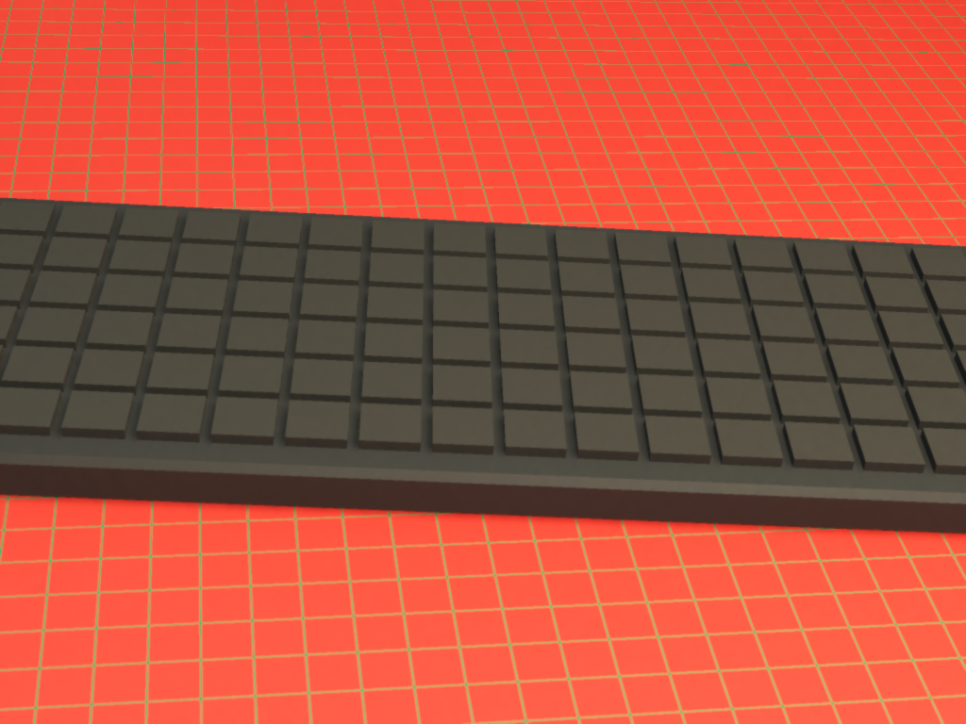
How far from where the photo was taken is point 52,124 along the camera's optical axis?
0.597 meters

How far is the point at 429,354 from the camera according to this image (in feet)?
1.558

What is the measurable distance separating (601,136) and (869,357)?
0.565ft

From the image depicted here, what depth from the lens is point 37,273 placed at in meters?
0.494

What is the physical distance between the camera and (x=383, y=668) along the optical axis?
39.4 cm

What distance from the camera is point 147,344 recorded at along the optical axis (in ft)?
1.535

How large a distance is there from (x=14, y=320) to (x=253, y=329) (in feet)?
0.218

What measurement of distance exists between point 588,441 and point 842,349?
9.1 cm

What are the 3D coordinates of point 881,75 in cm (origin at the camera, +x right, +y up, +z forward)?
(16.0, 11.5, 67.9)

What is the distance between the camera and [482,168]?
0.594 m

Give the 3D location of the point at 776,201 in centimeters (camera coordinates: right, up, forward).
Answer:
(10.3, 5.6, 58.9)

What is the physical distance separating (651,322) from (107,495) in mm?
163

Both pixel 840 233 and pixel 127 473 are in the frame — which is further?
pixel 840 233

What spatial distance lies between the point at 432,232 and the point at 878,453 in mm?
160

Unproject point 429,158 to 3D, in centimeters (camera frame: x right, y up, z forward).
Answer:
(-1.9, 7.2, 59.7)

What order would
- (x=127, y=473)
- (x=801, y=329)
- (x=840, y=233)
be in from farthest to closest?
(x=840, y=233) > (x=801, y=329) > (x=127, y=473)

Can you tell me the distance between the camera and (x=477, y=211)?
56.9 centimetres

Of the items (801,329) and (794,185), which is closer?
(801,329)

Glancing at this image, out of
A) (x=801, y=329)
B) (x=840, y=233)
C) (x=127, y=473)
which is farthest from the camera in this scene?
(x=840, y=233)

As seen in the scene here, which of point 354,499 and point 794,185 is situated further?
point 794,185

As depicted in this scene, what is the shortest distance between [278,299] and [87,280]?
0.056 m

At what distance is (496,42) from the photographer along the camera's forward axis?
26.74 inches

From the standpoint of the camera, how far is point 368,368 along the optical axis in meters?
0.462
